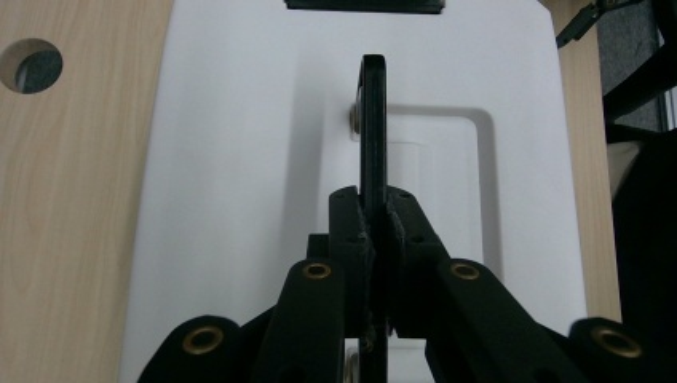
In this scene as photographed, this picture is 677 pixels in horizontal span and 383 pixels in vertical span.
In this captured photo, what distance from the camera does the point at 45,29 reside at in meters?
0.296

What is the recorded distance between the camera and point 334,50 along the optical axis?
0.149 m

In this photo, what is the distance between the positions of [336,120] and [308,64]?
2.8 centimetres

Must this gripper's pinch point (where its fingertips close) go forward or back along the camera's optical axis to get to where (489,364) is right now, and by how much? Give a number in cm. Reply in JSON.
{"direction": "back", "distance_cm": 6.3}

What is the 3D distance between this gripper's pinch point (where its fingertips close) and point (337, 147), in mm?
35

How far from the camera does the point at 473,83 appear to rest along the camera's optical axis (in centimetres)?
15.0

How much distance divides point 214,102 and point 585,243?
0.329 meters

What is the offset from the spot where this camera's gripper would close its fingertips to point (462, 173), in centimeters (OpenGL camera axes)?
(4.0, 1.5, -2.6)

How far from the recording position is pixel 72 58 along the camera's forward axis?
0.965ft

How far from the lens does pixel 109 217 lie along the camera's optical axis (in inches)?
10.84

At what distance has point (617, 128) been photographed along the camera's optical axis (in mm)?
497

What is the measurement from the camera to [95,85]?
0.958 feet

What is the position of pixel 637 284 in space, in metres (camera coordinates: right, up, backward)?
(0.314, -0.098, -0.360)

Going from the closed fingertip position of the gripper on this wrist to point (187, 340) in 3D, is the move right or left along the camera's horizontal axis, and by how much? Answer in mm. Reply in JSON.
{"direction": "left", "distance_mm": 34}

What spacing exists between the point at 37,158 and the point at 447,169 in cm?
32.0

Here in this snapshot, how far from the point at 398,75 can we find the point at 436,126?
0.027 meters

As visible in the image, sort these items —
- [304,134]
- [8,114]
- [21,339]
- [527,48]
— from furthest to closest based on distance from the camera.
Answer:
[8,114] → [21,339] → [527,48] → [304,134]

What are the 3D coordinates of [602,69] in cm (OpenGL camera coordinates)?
(81.3, 37.7, -105.8)

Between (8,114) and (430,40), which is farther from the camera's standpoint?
(8,114)

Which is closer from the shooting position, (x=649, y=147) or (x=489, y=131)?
(x=489, y=131)

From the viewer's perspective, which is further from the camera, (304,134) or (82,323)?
(82,323)

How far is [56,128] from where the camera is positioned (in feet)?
0.930

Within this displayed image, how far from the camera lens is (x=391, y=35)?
15.3cm

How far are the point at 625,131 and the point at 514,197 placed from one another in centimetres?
49.2

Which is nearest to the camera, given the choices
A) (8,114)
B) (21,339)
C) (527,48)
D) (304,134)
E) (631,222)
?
(304,134)

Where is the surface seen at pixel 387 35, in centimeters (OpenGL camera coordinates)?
(2.1, 6.9, -15.3)

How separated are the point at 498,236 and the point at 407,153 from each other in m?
0.047
